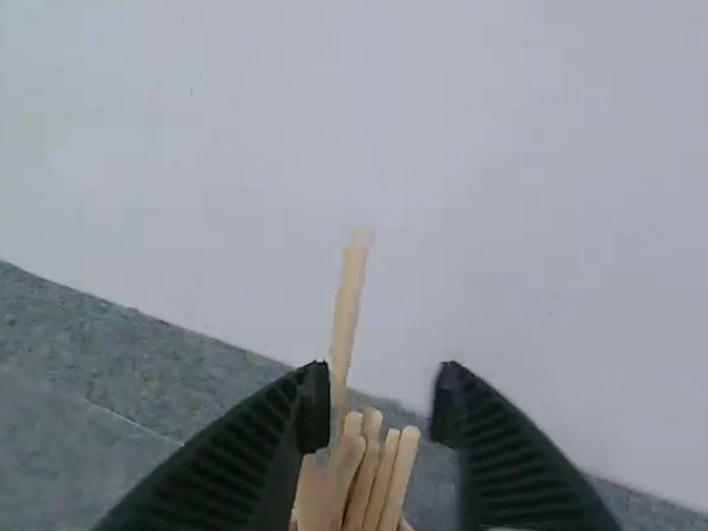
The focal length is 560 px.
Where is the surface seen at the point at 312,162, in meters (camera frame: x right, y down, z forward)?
(-0.025, -0.064, 0.350)

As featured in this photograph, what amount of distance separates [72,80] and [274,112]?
12.9 centimetres

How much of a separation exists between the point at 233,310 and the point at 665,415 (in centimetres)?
32.4

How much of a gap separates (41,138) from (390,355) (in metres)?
0.280

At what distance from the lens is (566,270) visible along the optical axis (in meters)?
0.353

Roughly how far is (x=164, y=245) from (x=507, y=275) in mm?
239

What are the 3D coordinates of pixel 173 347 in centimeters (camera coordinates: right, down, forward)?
(-13.5, 6.2, 42.6)

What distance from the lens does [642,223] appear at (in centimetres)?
32.7

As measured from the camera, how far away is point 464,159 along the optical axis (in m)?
0.329

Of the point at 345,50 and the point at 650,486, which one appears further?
the point at 650,486

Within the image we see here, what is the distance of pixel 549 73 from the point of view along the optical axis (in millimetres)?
294

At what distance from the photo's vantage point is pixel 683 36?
0.892 ft

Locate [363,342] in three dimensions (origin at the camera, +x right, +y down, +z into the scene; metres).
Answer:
(0.007, 0.057, 0.416)

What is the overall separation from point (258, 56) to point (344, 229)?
11.6 cm

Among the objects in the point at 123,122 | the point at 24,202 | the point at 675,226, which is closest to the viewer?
the point at 675,226

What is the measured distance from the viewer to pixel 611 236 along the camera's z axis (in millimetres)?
335

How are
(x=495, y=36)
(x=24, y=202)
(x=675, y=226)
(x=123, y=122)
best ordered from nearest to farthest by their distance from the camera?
1. (x=495, y=36)
2. (x=675, y=226)
3. (x=123, y=122)
4. (x=24, y=202)

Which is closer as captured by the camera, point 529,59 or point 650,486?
point 529,59

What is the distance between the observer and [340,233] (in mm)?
373

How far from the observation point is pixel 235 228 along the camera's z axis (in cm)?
38.7

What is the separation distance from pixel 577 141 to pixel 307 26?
16.2 centimetres

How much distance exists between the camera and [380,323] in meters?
0.405

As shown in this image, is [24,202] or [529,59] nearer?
[529,59]
